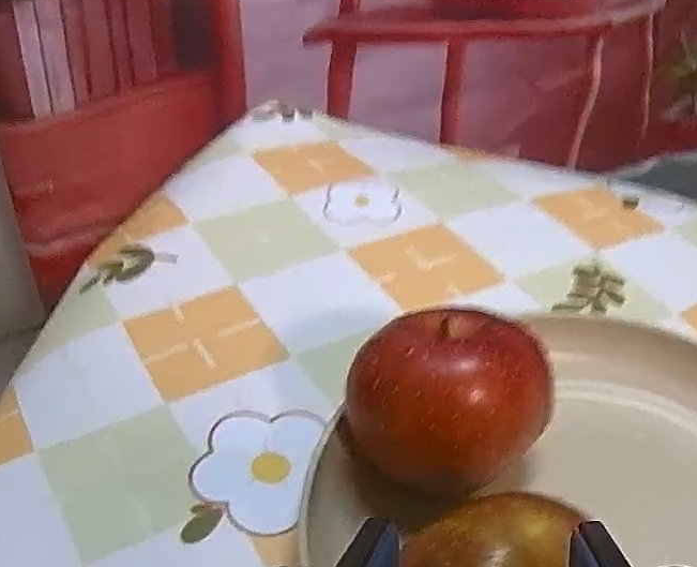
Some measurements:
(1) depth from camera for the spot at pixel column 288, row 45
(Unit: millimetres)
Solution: Looks like 690 millimetres.
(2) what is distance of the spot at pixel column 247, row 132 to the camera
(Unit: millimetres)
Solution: I'd say 481 millimetres.
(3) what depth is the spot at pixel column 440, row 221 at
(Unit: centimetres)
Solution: Approximately 40.5 centimetres.
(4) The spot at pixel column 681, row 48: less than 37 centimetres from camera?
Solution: No.
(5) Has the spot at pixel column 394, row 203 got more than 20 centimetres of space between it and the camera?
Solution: Yes.
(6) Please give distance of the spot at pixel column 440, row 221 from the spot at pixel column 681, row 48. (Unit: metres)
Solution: Around 0.693 metres.
